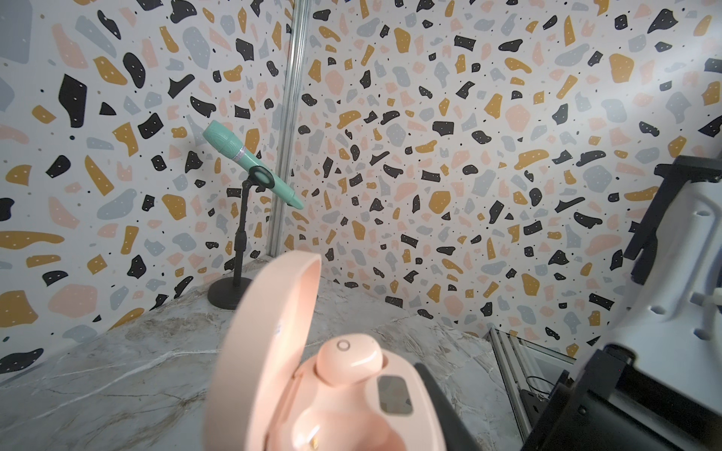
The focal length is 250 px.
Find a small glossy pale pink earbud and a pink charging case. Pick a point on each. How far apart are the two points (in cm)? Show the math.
Small glossy pale pink earbud: pixel (349, 360), depth ≈ 7.8 cm
Pink charging case: pixel (364, 410), depth ≈ 6.8 cm
Difference across the image ≈ 0.9 cm
Depth difference = 7.8 − 6.8 = 1.0 cm
Total distance = √(difference across the image² + depth difference²) = √(0.9² + 1.0²) = 1.3 cm
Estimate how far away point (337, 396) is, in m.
0.073
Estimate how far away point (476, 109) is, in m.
0.647
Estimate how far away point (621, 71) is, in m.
0.544
